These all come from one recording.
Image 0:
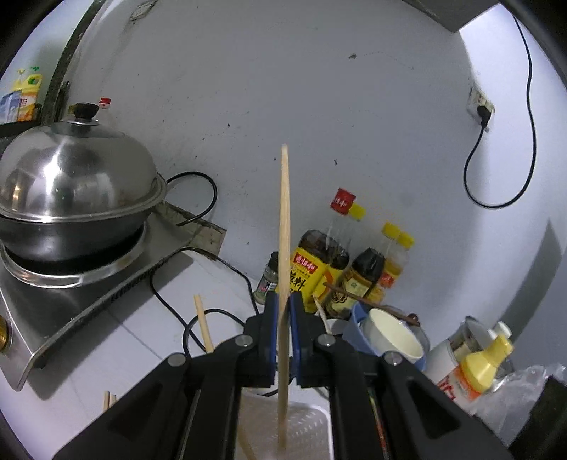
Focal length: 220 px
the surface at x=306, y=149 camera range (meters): 0.394
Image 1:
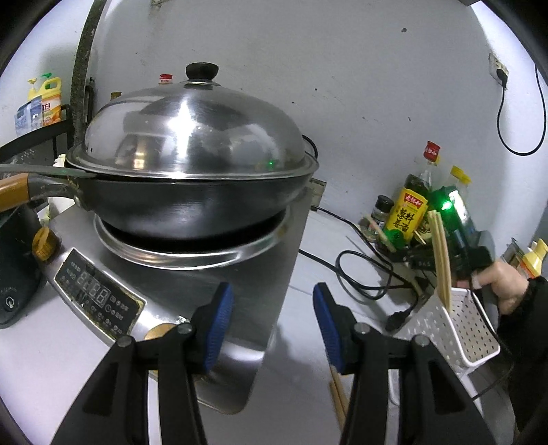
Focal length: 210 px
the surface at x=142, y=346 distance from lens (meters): 0.066
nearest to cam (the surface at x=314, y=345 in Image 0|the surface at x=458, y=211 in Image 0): surface at x=314, y=345 in Image 0
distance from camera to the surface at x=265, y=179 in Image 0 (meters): 0.425
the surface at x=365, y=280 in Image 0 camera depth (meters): 0.378
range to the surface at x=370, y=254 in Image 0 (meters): 0.381
